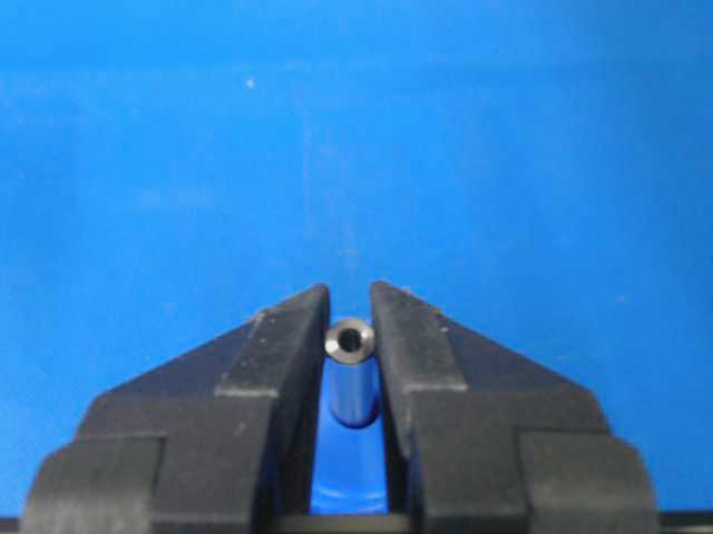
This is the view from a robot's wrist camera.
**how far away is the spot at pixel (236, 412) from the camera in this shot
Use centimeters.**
9.1

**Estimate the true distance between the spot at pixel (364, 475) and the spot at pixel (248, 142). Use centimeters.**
15.0

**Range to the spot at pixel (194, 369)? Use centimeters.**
10.4

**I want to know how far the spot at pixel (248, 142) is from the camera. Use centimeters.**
28.4

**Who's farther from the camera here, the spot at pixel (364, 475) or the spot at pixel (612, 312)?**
spot at pixel (612, 312)

